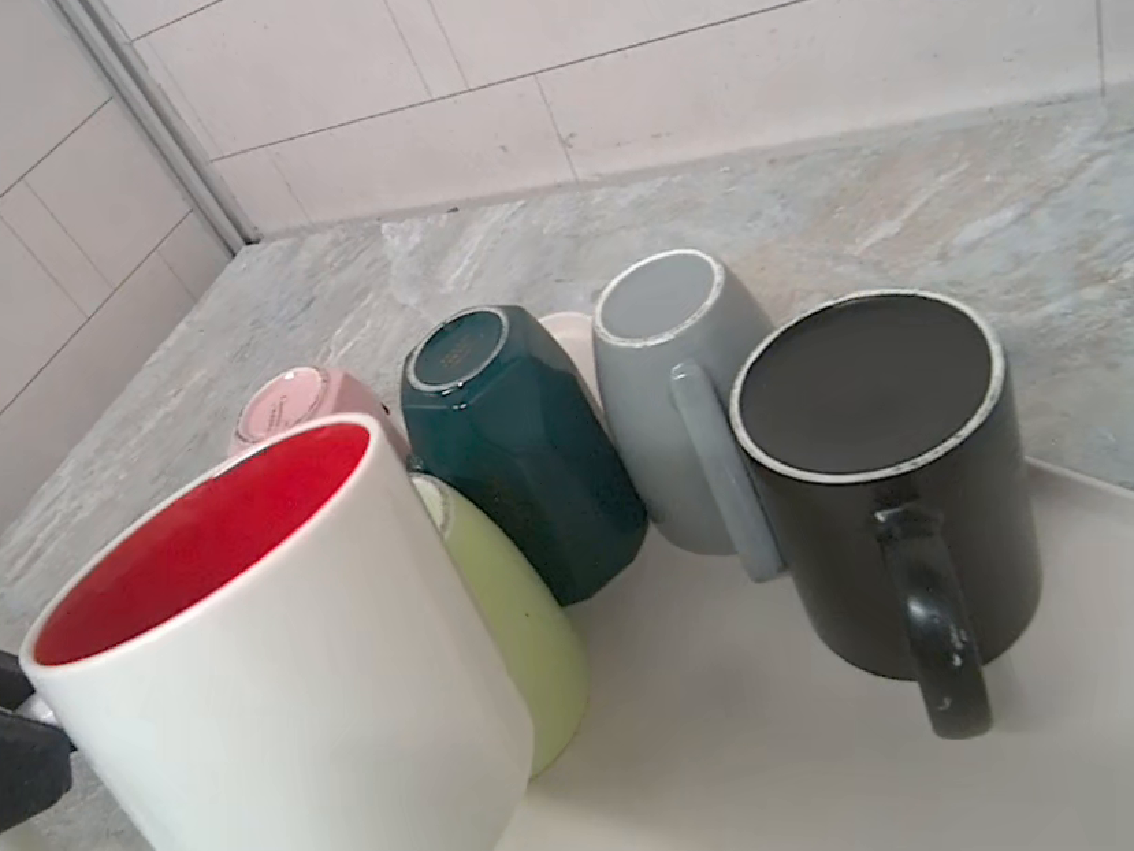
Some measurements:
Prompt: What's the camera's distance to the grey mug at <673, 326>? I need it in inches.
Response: ~13.2 inches

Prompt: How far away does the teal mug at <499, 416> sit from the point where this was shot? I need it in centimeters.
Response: ~36.1 centimeters

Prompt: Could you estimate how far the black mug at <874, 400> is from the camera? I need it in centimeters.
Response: ~27.8 centimeters

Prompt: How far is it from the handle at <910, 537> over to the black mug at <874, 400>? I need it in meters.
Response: ~0.042 meters

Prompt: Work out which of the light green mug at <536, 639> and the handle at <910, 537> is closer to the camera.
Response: The handle

